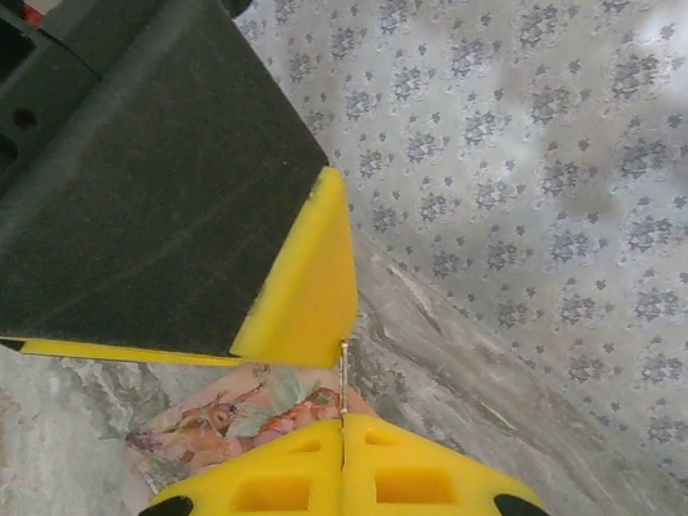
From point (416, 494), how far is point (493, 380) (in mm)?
597

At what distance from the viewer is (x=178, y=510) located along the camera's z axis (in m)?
0.061

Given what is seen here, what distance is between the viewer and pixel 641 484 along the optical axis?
0.583 meters

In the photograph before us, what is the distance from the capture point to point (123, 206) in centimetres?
6.0

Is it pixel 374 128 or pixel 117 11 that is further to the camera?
pixel 374 128

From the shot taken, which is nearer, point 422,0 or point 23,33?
point 23,33

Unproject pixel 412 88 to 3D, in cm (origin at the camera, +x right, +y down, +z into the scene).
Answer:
(9.3, -22.9, 66.0)

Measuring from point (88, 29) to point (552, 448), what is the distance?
25.04 inches

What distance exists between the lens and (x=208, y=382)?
0.484 meters

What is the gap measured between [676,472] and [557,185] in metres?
0.399

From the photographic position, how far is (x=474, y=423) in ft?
1.848

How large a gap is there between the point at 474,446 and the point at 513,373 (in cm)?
14.8

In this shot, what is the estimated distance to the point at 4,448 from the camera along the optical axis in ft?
1.238

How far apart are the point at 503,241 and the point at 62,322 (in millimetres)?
653

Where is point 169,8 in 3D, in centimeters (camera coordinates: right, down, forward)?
(-2.5, -3.5, 6.8)

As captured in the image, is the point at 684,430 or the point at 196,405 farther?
the point at 684,430

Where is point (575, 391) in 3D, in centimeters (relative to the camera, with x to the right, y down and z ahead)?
(31.6, 18.2, 66.8)

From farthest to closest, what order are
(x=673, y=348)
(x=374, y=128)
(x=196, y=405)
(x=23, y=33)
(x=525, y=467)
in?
(x=374, y=128) > (x=673, y=348) > (x=525, y=467) > (x=196, y=405) > (x=23, y=33)

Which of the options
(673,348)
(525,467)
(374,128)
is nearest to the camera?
(525,467)

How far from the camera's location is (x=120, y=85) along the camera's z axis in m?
0.062

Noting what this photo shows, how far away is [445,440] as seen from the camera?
0.533 metres

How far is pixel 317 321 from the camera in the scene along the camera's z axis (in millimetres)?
86
